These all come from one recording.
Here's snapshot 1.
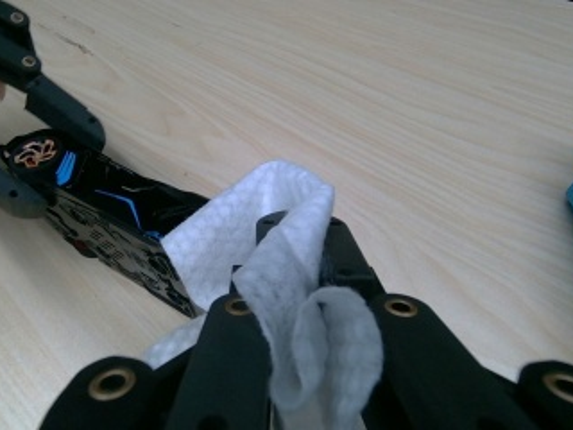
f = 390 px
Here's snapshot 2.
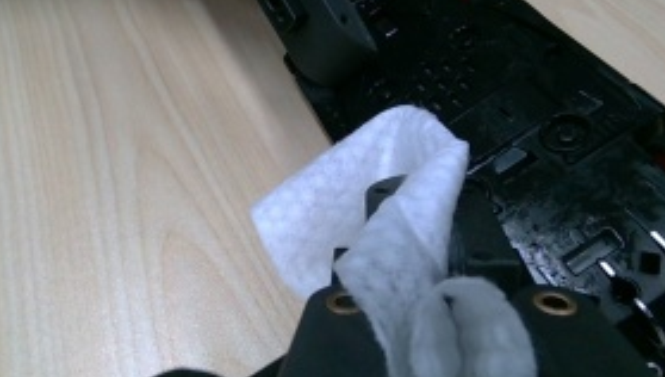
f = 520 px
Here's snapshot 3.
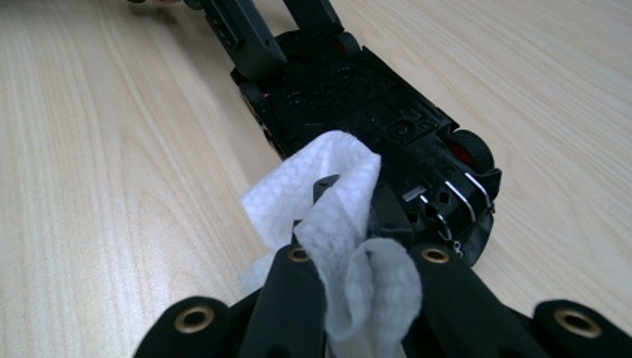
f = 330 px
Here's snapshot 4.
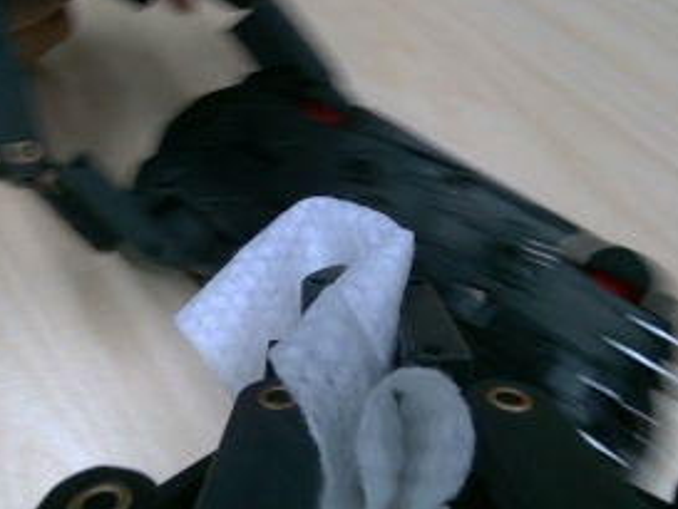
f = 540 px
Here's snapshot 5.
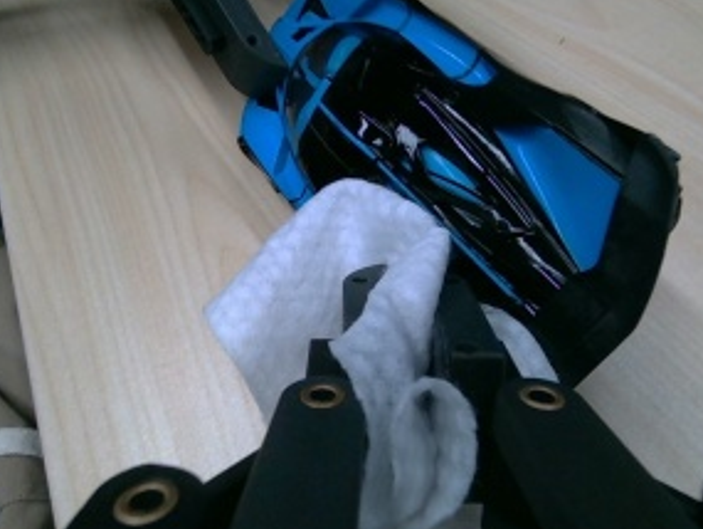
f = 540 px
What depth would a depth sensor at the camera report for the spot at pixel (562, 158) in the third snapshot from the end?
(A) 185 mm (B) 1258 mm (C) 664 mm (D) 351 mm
(A)
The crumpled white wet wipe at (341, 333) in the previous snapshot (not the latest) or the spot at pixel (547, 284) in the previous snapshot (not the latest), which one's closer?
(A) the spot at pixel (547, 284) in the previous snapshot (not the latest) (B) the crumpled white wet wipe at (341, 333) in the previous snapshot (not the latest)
(B)
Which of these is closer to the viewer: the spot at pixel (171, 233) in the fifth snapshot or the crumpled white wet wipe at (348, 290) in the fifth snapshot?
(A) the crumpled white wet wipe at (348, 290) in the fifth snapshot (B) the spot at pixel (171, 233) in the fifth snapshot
(A)
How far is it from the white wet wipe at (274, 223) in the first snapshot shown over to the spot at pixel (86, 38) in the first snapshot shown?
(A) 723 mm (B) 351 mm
(B)
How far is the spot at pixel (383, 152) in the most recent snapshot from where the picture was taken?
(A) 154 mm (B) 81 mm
(A)
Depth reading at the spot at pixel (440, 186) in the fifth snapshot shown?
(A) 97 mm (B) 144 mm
(B)
